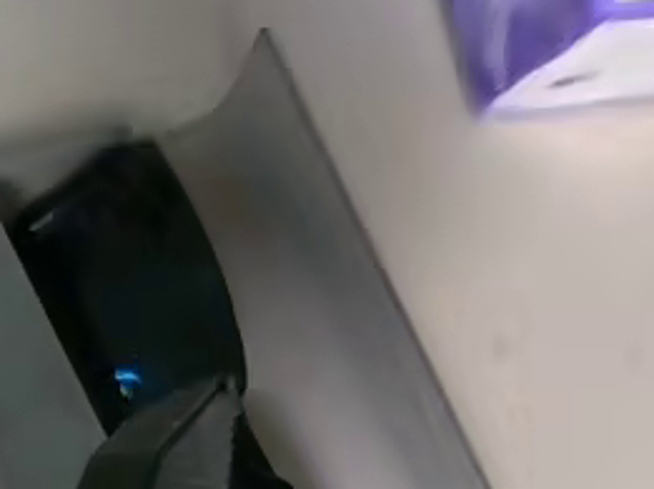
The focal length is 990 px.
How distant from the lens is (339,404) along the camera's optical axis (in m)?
0.247

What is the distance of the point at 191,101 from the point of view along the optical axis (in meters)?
0.261

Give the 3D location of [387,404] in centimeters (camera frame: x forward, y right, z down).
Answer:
(25.1, 1.6, 4.1)

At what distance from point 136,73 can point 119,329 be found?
0.245 ft

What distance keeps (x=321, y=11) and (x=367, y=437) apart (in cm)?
12.0

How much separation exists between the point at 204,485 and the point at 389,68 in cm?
19.2

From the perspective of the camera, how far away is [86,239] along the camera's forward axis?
0.216 metres

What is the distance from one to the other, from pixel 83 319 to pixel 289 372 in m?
0.055

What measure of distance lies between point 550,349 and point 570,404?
0.017 meters

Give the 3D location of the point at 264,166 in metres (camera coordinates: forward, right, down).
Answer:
(0.262, -0.015, -0.020)

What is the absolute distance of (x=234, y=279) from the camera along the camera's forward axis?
249 millimetres

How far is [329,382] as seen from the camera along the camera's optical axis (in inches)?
9.78

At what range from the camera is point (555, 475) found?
0.266 meters

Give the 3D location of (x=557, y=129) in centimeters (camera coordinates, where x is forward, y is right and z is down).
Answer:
(30.3, 7.1, -3.5)

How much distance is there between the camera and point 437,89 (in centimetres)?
29.0

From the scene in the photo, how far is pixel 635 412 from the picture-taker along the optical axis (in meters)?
0.283

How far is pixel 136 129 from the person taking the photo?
0.829ft

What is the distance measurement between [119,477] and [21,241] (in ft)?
0.396
